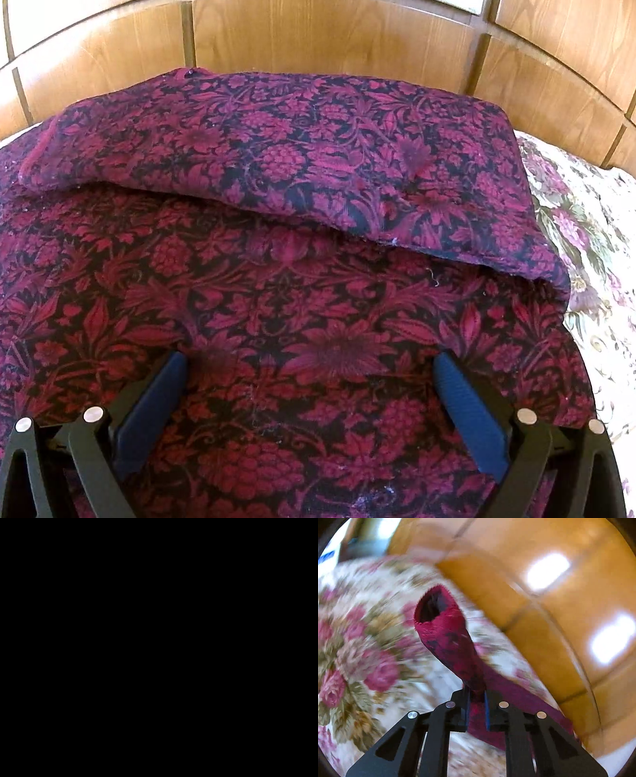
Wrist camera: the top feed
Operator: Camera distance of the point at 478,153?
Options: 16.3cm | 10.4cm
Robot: 16.3cm
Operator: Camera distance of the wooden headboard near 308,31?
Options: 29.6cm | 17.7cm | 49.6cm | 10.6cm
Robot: 29.6cm
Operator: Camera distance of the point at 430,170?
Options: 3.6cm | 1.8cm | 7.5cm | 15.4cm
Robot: 15.4cm
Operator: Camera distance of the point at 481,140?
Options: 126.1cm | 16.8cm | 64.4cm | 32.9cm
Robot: 16.8cm
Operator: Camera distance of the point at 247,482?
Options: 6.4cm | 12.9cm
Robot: 6.4cm
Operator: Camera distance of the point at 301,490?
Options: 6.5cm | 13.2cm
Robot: 6.5cm
